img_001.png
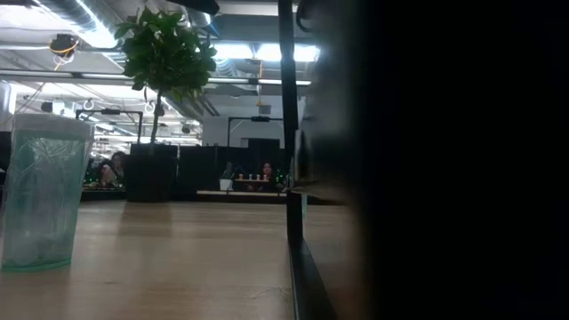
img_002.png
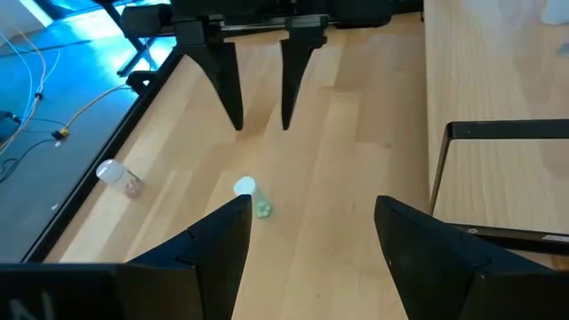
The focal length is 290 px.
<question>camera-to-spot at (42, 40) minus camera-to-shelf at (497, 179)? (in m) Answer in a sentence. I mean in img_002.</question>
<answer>Relative to the shelf at (497, 179), the spot at (42, 40) is further back by 3.713 metres.</answer>
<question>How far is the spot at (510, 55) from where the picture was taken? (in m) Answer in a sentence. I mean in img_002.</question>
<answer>The camera sees the spot at (510, 55) at a depth of 0.349 metres.</answer>
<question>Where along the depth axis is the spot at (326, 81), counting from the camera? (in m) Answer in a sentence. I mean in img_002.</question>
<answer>The camera is separated from the spot at (326, 81) by 0.488 metres.</answer>
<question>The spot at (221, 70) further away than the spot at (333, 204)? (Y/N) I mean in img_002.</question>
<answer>N</answer>
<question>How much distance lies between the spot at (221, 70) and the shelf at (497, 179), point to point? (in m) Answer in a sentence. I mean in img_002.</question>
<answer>Measured point to point, the spot at (221, 70) and the shelf at (497, 179) are 0.266 metres apart.</answer>
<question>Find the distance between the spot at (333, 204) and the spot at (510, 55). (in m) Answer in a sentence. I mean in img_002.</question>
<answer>The actual distance between the spot at (333, 204) and the spot at (510, 55) is close to 0.285 metres.</answer>
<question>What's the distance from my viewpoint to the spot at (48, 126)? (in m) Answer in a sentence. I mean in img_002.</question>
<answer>The spot at (48, 126) appears at a camera distance of 2.613 metres.</answer>
